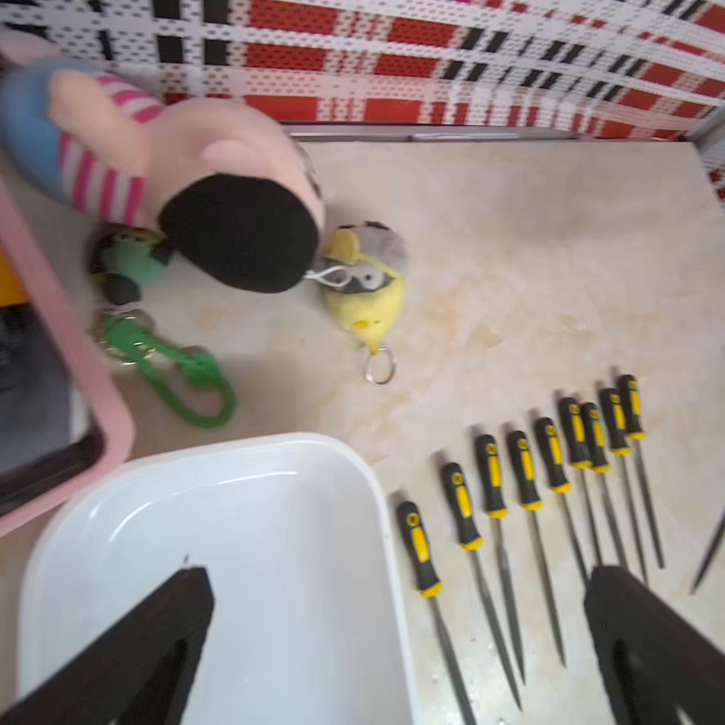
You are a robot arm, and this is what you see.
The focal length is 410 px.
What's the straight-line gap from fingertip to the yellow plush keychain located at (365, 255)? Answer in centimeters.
Approx. 22.8 centimetres.
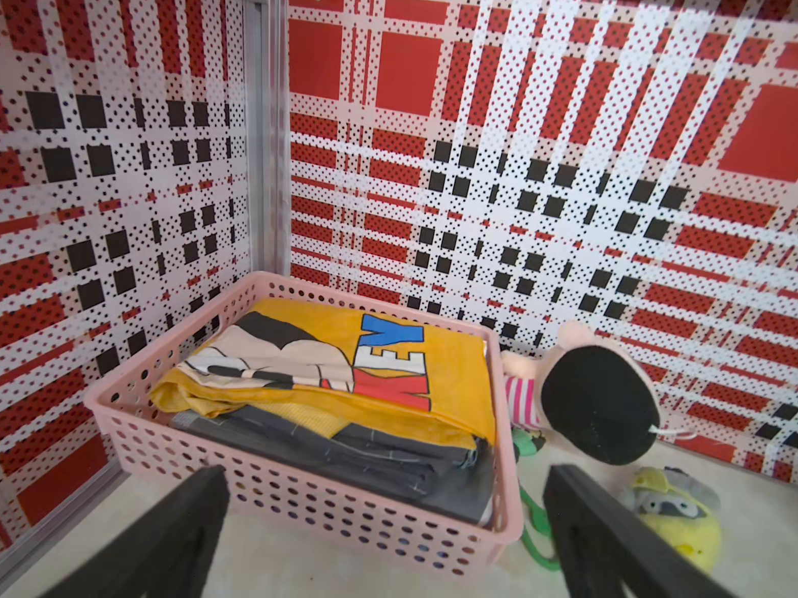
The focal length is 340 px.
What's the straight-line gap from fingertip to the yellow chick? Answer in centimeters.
Approx. 35.7 centimetres.
